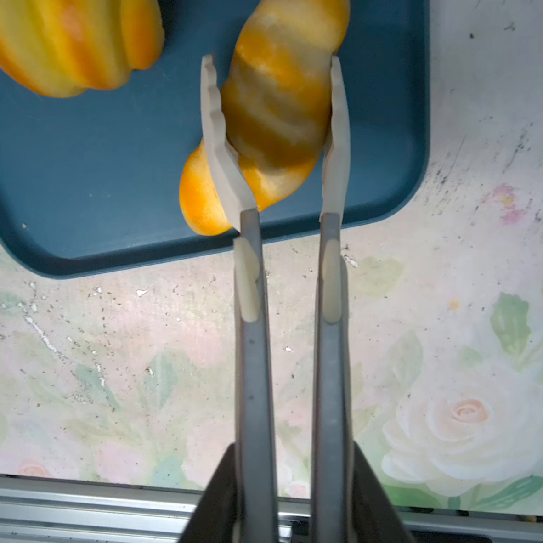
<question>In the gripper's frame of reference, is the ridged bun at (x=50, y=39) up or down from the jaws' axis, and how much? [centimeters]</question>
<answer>up: 11.2 cm</answer>
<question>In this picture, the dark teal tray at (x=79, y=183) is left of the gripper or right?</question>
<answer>left</answer>
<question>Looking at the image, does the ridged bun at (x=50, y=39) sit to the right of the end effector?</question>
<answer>nope</answer>
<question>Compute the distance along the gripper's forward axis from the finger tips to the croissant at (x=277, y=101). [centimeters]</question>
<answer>8.8 cm</answer>
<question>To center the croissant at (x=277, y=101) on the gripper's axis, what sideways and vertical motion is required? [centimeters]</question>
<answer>left: 0.3 cm / up: 9.2 cm</answer>
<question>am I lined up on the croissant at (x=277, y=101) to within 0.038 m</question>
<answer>nope</answer>
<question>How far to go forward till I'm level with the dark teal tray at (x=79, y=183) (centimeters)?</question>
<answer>13.9 cm</answer>
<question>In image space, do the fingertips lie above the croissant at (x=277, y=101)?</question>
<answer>nope</answer>
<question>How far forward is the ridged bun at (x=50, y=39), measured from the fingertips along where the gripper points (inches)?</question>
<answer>3.5 in</answer>
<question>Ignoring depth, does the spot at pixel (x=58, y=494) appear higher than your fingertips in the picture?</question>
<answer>nope</answer>
